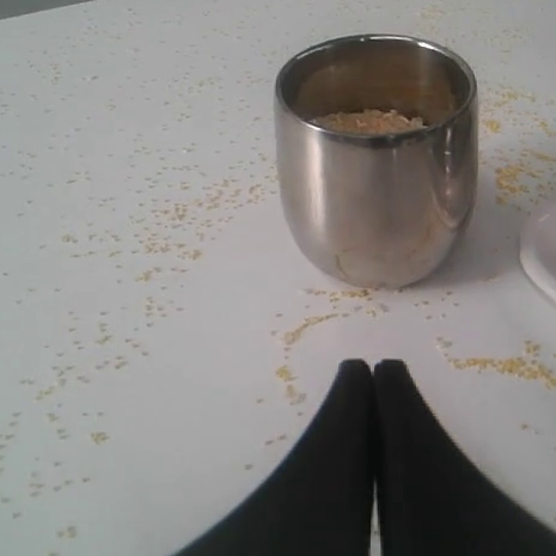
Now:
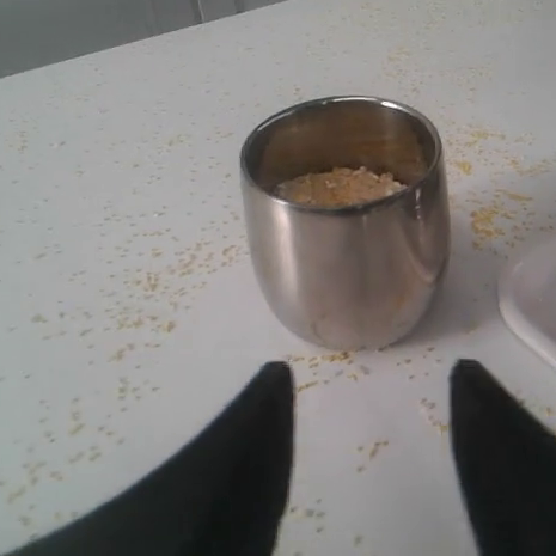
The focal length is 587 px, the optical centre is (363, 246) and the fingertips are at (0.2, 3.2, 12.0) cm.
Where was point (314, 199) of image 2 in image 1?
[347, 130]
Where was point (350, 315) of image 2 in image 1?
[375, 249]
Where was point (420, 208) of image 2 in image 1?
[449, 155]
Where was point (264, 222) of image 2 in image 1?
[297, 150]
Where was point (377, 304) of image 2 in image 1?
[401, 240]
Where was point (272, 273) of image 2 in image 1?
[300, 202]
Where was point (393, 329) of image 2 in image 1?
[415, 268]
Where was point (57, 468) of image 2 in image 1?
[85, 372]
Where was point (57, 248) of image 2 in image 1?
[88, 174]
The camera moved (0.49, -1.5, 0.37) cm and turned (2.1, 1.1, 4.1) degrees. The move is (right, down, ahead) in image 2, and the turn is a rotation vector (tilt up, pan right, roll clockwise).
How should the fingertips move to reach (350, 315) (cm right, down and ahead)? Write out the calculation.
Same point in image 1: (375, 249)
Lens distortion: small
Corrected for the turn = (375, 249) rotated by (-2.1, -1.1, -4.1) degrees = (365, 270)
Disparity in y = 270 − 315 = -45 px
Pixels from centre = 270 − 246 = 24 px
Depth = (focal length × move down − pixels from centre × move ahead) ÷ disparity = (587 × (-1.5) − 24 × 0.37) ÷ (-45) = (-880.5 − 8.88) ÷ (-45) = -889.38 ÷ (-45) = 19.8 cm
Right of the camera = (x − centre x) × depth ÷ focal length = (350 − 363) × 19.8 ÷ 587 = -0.4 cm
Down from the camera = (y − centre y) × depth ÷ focal length = (315 − 246) × 19.8 ÷ 587 = 2.3 cm
Offset = (right, down, depth) − fingertips = (-0.4, 2.3, 19.8) − (0.2, 3.2, 12.0) = (-0.6, -0.9, 7.8) cm
Between the fingers? no
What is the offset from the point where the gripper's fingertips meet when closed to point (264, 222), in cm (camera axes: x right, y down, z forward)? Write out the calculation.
Same point in image 1: (297, 150)
Lens distortion: small
Corrected for the turn = (297, 150) rotated by (-2.1, -1.1, -4.1) degrees = (280, 177)
Disparity in y = 177 − 222 = -45 px
Pixels from centre = 177 − 246 = -69 px
Depth = (focal length × move down − pixels from centre × move ahead) ÷ disparity = (587 × (-1.5) − (-69) × 0.37) ÷ (-45) = (-880.5 − (-25.53)) ÷ (-45) = -854.97 ÷ (-45) = 19.0 cm
Right of the camera = (x − centre x) × depth ÷ focal length = (264 − 363) × 19.0 ÷ 587 = -3.2 cm
Down from the camera = (y − centre y) × depth ÷ focal length = (222 − 246) × 19.0 ÷ 587 = -0.8 cm
Offset = (right, down, depth) − fingertips = (-3.2, -0.8, 19.0) − (0.2, 3.2, 12.0) = (-3.4, -4.0, 7.0) cm
Between the fingers? no
